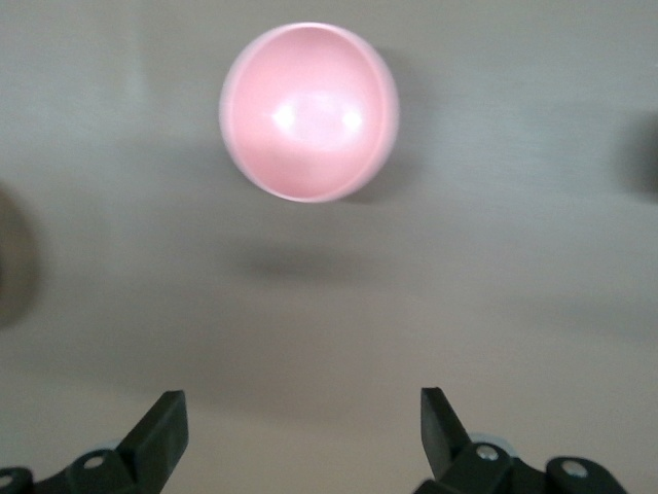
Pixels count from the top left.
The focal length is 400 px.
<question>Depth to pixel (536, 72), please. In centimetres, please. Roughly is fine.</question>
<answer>33 centimetres.</answer>
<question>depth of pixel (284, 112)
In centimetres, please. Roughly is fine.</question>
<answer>36 centimetres.</answer>
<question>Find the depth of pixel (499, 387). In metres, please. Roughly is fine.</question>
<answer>0.39 metres.</answer>
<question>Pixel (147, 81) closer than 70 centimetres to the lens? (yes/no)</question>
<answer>Yes.</answer>
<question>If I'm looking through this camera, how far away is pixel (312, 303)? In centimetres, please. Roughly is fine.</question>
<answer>41 centimetres.</answer>
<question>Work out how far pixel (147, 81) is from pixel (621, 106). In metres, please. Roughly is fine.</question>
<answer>0.43 metres.</answer>
